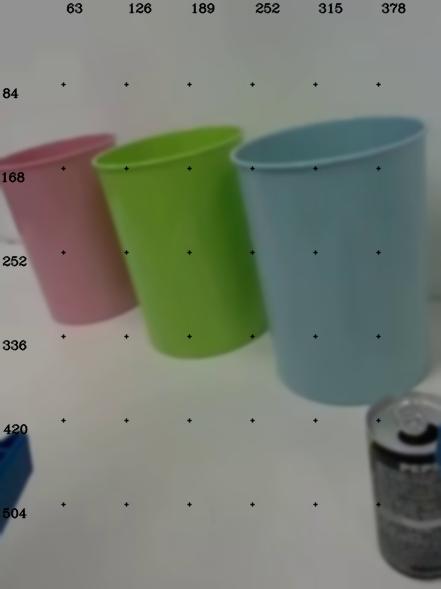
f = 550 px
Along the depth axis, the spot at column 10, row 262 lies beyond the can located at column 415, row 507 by 74.8 cm.
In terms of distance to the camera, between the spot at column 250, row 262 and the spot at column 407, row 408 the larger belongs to the spot at column 250, row 262.
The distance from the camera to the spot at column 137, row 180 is 52.3 cm.
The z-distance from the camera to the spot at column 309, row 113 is 61.6 cm.
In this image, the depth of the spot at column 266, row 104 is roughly 64.5 cm.
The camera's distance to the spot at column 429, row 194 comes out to 57.5 cm.
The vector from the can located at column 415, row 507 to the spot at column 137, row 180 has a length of 36.6 cm.
